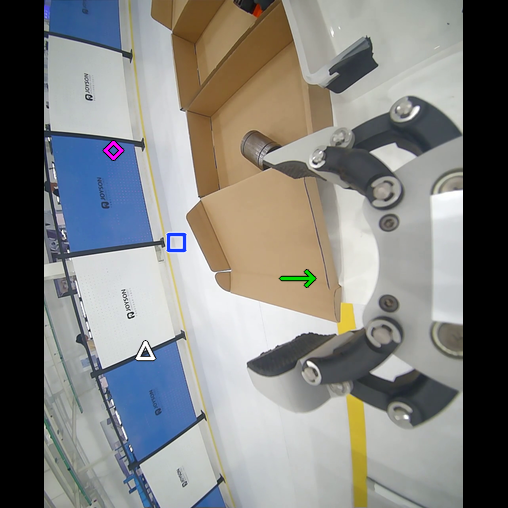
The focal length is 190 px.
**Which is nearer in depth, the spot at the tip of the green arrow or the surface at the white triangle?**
the spot at the tip of the green arrow

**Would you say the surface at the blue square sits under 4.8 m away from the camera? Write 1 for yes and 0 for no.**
1

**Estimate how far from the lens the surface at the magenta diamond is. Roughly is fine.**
about 2.2 m

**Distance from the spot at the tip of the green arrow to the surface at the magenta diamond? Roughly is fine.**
about 2.9 m

